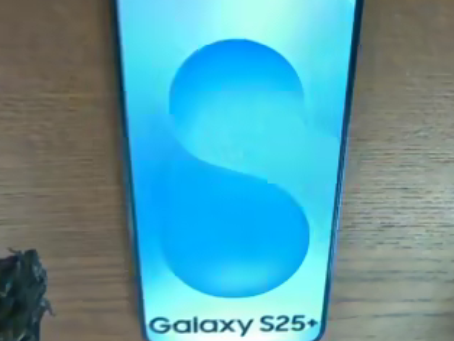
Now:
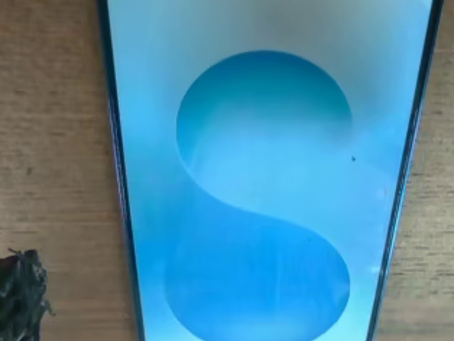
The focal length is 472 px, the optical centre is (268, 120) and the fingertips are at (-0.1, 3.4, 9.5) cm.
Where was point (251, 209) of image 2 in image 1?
[229, 168]
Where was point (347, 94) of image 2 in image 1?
[299, 73]
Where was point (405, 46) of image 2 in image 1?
[339, 35]
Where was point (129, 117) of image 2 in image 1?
[132, 94]
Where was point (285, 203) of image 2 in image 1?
[255, 163]
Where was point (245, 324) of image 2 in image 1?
[226, 269]
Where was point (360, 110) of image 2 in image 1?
[309, 86]
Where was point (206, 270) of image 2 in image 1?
[193, 223]
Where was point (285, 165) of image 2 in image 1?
[254, 131]
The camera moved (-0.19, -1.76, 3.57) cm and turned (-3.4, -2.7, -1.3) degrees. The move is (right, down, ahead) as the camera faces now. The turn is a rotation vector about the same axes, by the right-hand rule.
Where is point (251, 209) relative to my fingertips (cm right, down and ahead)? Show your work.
Match in image 1: (229, 168)
Lens distortion: small
Corrected for the turn = (229, 168) rotated by (3.4, 2.7, 1.3) degrees = (251, 139)
Shift in y = 139 - 209 = -70 px
Pixels from centre = 139 - 120 = 19 px
Depth = (focal length * move down - pixels from centre * move ahead) / shift = (472 * (-1.76) - 19 * 3.57) / (-70) = (-830.72 - 67.83) / (-70) = -898.55 / (-70) = 12.8 cm
Right of the camera = (x - centre x) * depth / focal length = (251 - 268) * 12.8 / 472 = -0.5 cm
Down from the camera = (y - centre y) * depth / focal length = (209 - 120) * 12.8 / 472 = 2.4 cm
Offset = (right, down, depth) - fingertips = (-0.5, 2.4, 12.8) - (-0.1, 3.4, 9.5) = (-0.4, -1.0, 3.3) cm
If I closed now, would that point be between the fingertips? no
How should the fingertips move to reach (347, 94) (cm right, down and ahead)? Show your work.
Match in image 1: (299, 73)
Lens distortion: small
Corrected for the turn = (299, 73) rotated by (3.4, 2.7, 1.3) degrees = (323, 45)
Shift in y = 45 - 94 = -49 px
Pixels from centre = 45 - 120 = -75 px
Depth = (focal length * move down - pixels from centre * move ahead) / shift = (472 * (-1.76) - (-75) * 3.57) / (-49) = (-830.72 - (-267.75)) / (-49) = -562.97 / (-49) = 11.5 cm
Right of the camera = (x - centre x) * depth / focal length = (347 - 268) * 11.5 / 472 = 1.9 cm
Down from the camera = (y - centre y) * depth / focal length = (94 - 120) * 11.5 / 472 = -0.6 cm
Offset = (right, down, depth) - fingertips = (1.9, -0.6, 11.5) - (-0.1, 3.4, 9.5) = (2.0, -4.0, 2.0) cm
If I closed now, would that point be between the fingertips? no
